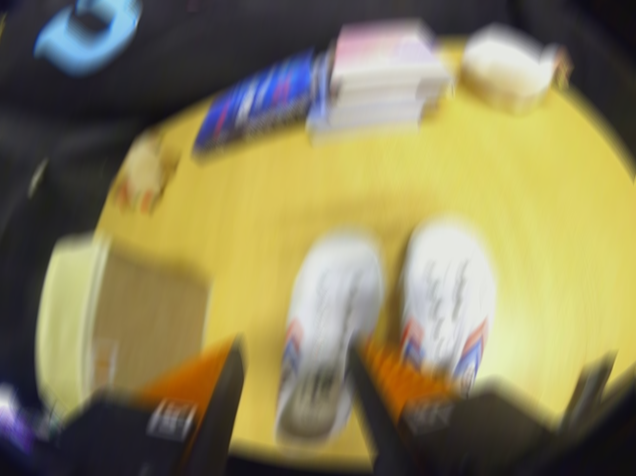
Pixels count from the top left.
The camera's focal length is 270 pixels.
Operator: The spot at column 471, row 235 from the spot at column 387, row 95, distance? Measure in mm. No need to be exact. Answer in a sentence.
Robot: distance from the spot at column 471, row 235 to the spot at column 387, row 95 is roughly 229 mm
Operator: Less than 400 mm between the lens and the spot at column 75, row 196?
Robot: Nope
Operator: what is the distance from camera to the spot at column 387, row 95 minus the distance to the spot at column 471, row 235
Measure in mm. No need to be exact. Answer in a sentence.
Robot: The extra depth of the spot at column 387, row 95 over the spot at column 471, row 235 is 84 mm.
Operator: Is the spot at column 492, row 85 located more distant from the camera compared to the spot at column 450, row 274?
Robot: Yep
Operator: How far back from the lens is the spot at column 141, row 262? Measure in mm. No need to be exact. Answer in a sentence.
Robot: The depth of the spot at column 141, row 262 is 238 mm.
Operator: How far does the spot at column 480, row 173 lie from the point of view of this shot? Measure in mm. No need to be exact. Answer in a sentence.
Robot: Looking through the camera, the spot at column 480, row 173 is about 273 mm away.
